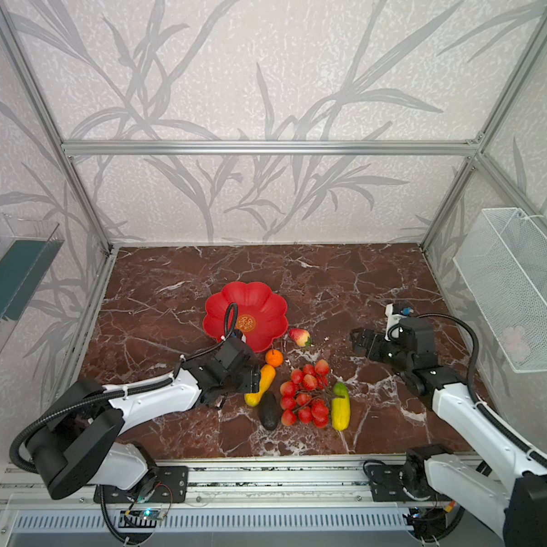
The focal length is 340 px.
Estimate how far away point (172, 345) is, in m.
0.983
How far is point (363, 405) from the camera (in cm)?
87.4
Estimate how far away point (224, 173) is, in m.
1.056
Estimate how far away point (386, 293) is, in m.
1.110
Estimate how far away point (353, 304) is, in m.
1.076
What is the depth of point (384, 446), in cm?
81.2
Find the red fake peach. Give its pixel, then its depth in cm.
(302, 337), 94.9 cm
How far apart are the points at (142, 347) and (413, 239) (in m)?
1.035
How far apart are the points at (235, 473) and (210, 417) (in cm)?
14.1
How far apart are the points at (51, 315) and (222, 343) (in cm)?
56.8
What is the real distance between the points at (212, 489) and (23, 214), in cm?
80.5
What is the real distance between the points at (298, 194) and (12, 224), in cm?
80.7
